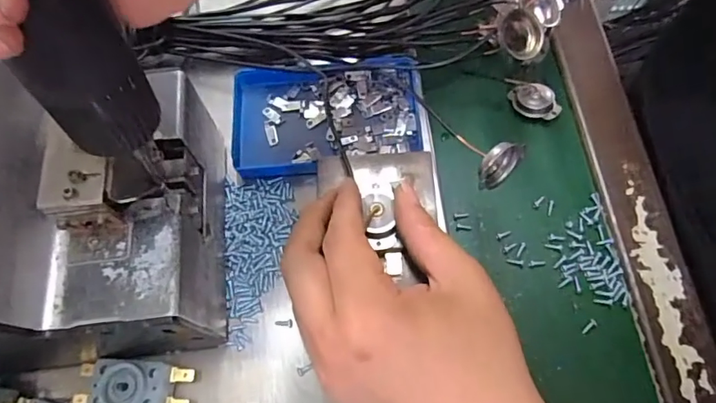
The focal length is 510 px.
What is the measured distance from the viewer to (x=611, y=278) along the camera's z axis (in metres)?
0.300

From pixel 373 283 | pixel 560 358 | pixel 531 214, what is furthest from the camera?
pixel 531 214

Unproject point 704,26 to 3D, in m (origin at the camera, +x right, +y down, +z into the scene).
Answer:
(0.204, -0.103, 0.298)

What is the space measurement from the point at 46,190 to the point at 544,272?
26.0 cm

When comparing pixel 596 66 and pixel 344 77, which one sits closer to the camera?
pixel 344 77

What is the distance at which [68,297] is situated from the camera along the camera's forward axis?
0.207 m

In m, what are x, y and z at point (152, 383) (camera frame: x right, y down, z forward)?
(-0.102, 0.091, 0.253)

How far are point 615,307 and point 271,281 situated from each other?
0.199 m

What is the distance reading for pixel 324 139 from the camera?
31.2cm

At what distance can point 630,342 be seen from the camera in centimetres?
28.8

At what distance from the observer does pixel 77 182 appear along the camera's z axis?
0.652ft

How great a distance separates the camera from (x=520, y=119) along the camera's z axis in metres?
0.343

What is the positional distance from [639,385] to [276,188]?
233 millimetres

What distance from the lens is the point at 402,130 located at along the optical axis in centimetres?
31.5

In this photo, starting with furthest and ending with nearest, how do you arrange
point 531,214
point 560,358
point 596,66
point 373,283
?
point 596,66 → point 531,214 → point 560,358 → point 373,283

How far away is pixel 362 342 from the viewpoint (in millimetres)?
197

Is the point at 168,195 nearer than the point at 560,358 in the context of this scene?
Yes

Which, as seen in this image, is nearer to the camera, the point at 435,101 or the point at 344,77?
the point at 344,77

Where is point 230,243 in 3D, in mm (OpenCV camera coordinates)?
(-73, 24, 290)

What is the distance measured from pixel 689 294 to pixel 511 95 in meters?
0.163

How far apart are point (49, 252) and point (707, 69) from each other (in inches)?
14.26

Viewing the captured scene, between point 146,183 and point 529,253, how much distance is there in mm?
218

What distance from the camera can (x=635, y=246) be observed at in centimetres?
30.6
